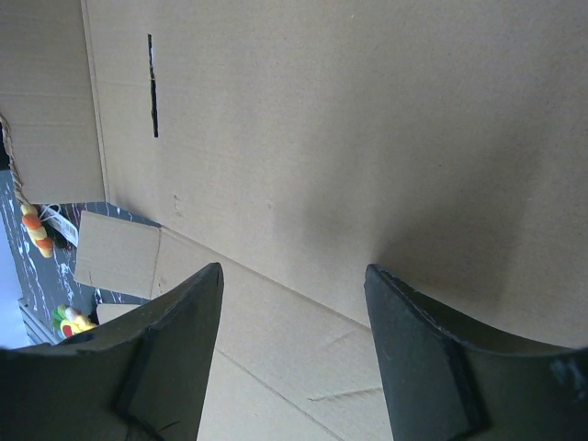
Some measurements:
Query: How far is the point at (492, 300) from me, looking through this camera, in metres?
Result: 0.120
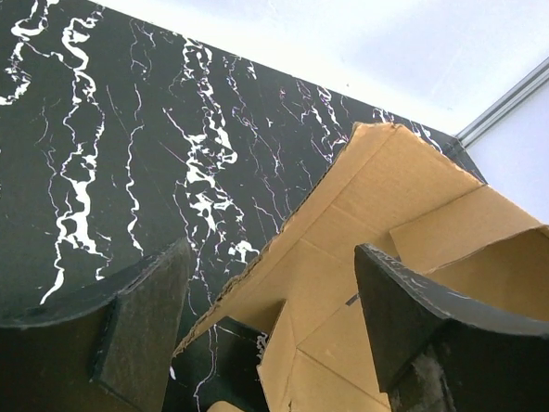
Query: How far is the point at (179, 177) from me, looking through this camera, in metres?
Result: 0.326
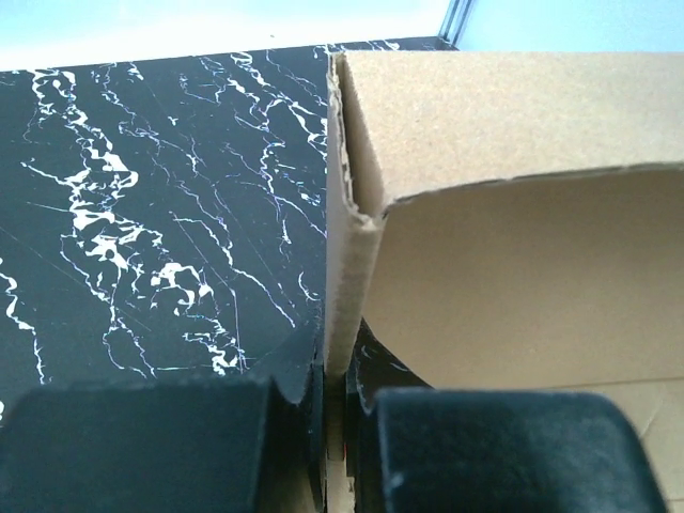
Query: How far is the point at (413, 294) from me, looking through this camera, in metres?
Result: 0.159
